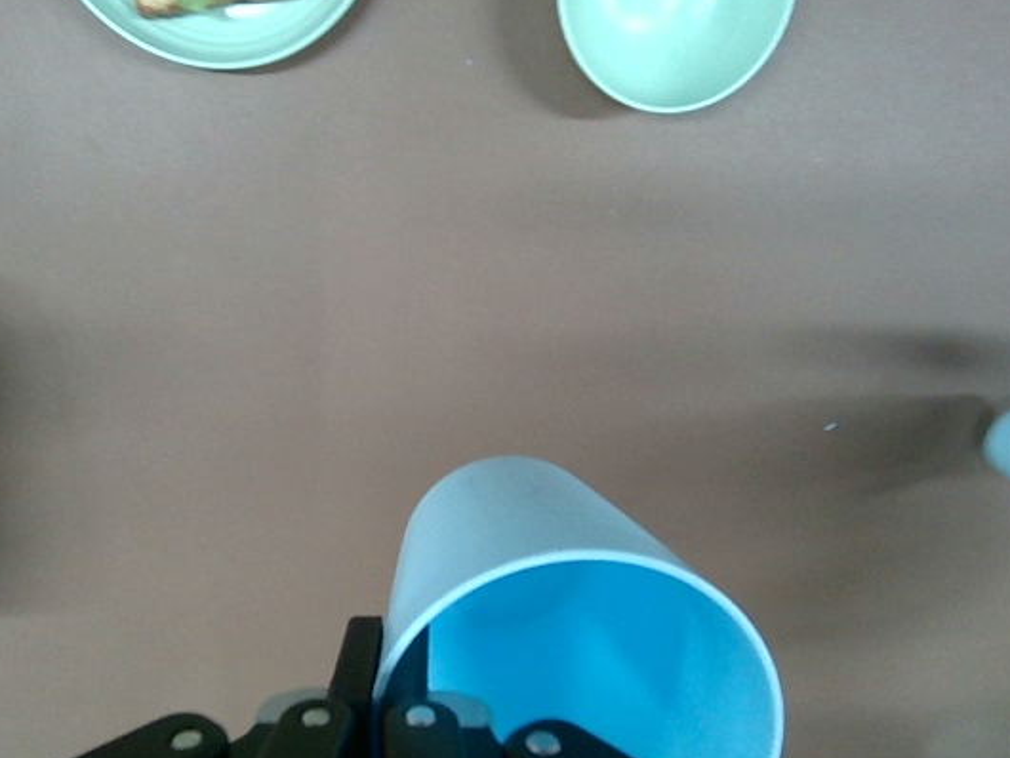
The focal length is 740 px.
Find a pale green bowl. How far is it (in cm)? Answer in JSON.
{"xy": [669, 23], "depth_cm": 45.2}
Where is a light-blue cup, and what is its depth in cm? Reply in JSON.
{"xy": [561, 610], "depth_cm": 20.7}
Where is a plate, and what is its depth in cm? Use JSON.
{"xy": [239, 37], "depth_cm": 44.3}
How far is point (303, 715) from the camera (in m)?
0.118
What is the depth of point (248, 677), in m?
0.612
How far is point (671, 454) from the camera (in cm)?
56.8
